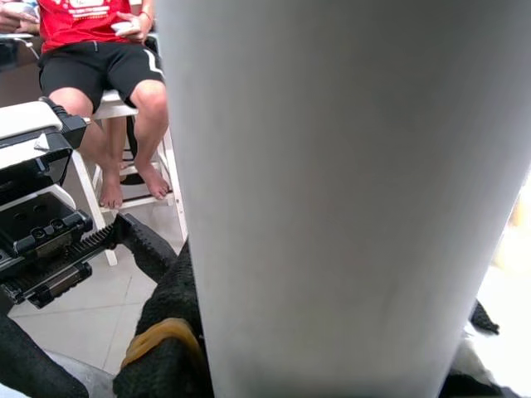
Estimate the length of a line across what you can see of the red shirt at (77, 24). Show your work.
True size ~ 22.3 cm
Edges: (39, 26), (117, 22)
Apparent size = sqrt((117 - 39)**2 + (26 - 22)**2) = 78 px
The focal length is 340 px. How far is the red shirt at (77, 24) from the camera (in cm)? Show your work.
Distance = focal length * true size / apparent size = 340 * 22.3 / 78 = 97.2 cm
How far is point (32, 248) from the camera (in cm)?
16.6
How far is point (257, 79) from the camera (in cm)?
4.0
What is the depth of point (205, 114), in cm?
4.6
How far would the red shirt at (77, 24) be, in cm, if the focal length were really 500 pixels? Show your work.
Distance = focal length * true size / apparent size = 500 * 22.3 / 78 = 142.9 cm
